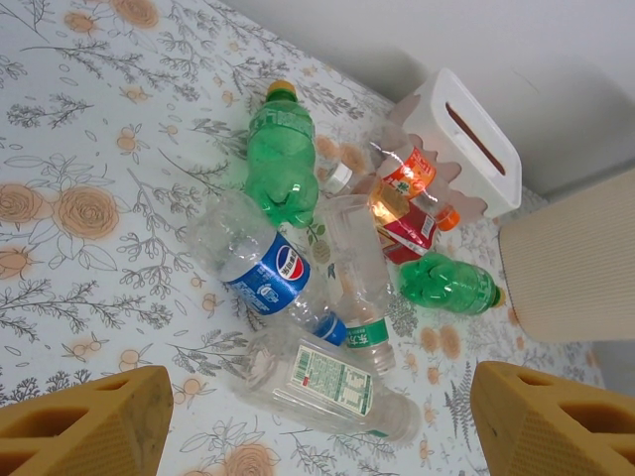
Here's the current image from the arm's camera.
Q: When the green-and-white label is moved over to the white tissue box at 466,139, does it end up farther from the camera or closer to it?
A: farther
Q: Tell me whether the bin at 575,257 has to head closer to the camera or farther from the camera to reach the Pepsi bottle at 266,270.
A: closer
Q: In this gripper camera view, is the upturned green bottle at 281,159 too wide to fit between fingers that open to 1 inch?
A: yes
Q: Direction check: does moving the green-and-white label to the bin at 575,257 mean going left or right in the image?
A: right
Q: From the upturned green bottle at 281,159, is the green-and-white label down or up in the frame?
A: down
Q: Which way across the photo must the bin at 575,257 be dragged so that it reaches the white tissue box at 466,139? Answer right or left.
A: left
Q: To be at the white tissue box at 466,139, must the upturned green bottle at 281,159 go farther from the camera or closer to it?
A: farther
